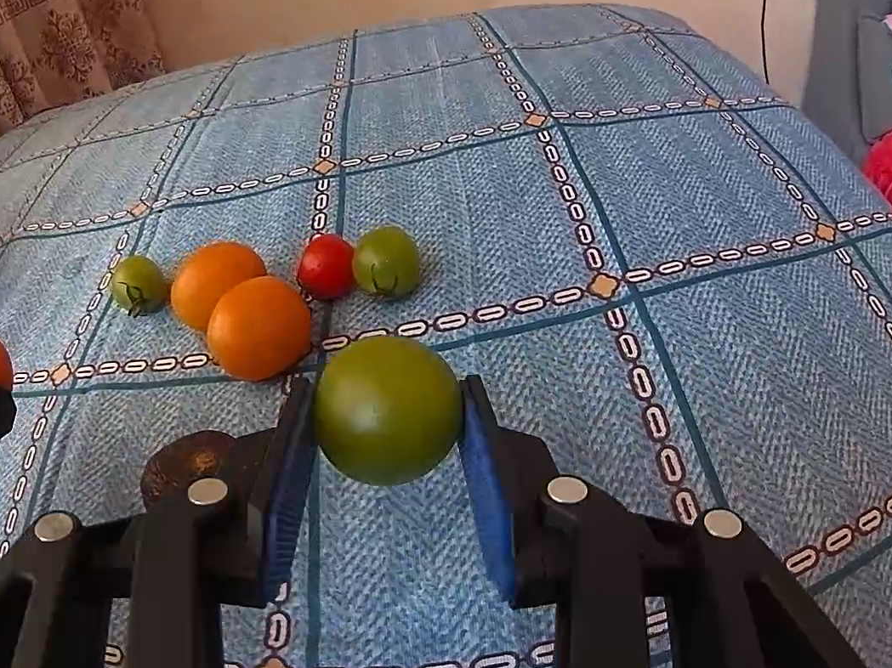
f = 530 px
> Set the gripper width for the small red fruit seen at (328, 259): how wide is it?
2.3 centimetres
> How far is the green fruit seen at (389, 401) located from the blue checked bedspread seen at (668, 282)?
14.3 centimetres
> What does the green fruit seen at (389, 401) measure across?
3.1 centimetres
